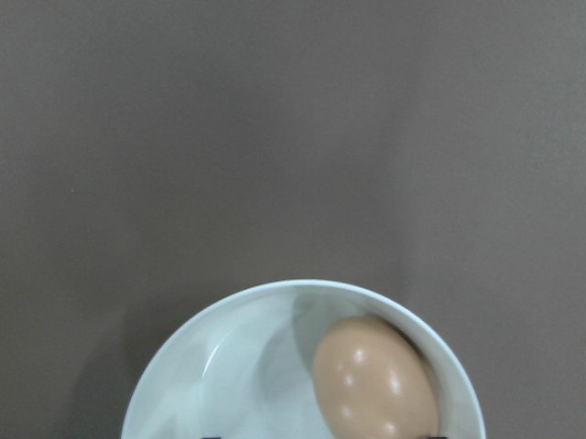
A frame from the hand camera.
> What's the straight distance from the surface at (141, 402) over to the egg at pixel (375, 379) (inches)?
3.1 in
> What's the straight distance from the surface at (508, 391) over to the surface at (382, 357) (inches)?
3.2 in
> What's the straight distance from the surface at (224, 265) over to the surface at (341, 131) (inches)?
3.0 in
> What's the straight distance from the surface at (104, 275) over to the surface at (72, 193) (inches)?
1.5 in
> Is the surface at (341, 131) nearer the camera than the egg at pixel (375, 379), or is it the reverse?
The egg at pixel (375, 379)
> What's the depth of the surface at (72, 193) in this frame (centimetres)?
18.0 cm
